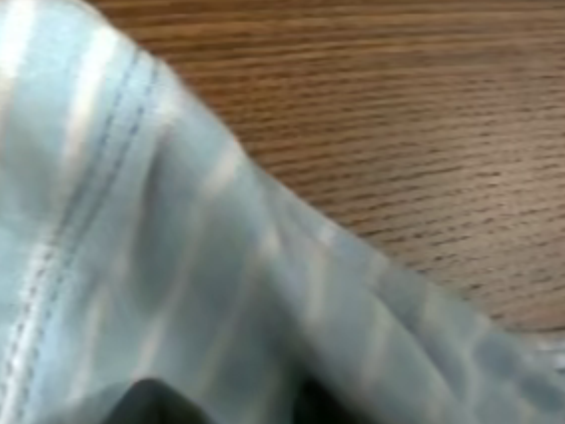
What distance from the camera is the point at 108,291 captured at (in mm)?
100

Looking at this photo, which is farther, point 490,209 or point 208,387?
point 490,209

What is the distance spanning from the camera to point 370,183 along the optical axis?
12.6 centimetres

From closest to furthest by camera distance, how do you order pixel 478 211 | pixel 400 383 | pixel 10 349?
pixel 10 349
pixel 400 383
pixel 478 211

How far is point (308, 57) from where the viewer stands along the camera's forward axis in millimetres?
124

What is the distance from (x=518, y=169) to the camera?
0.466 ft

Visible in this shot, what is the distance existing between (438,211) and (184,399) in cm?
6.2

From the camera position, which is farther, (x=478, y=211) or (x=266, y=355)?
(x=478, y=211)

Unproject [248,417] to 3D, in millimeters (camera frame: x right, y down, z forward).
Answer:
(-6, 32, 104)

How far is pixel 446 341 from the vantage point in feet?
0.404

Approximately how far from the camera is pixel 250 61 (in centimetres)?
11.8

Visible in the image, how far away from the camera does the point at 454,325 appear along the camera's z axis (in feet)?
0.409

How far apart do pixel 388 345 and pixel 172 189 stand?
0.150 ft

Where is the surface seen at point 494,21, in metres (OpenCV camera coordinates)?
(0.046, -0.042, 0.144)

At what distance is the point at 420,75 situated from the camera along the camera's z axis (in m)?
0.134

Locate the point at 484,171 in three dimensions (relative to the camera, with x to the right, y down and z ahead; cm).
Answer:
(4.2, -0.9, 13.8)

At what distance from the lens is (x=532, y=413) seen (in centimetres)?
12.7

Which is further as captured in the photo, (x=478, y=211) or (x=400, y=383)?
(x=478, y=211)

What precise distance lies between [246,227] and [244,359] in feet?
0.070

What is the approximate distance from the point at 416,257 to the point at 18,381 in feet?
0.246

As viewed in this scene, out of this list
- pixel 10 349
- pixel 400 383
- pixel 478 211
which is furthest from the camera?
pixel 478 211

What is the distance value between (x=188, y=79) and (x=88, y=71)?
1.9 cm

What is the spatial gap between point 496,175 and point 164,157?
73mm
